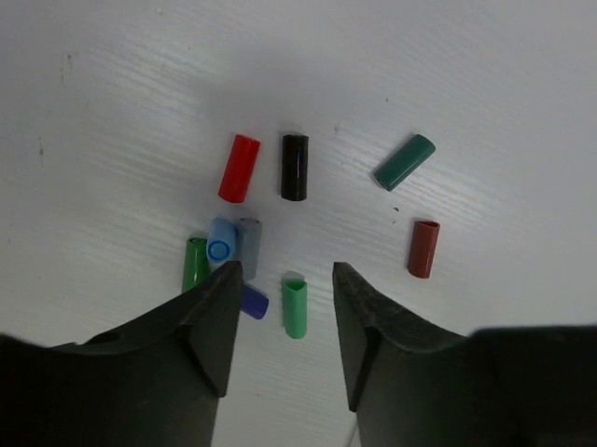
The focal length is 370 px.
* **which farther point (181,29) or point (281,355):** point (281,355)
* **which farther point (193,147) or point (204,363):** point (193,147)
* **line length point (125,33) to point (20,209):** 3.6 in
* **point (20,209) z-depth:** 6.4 in
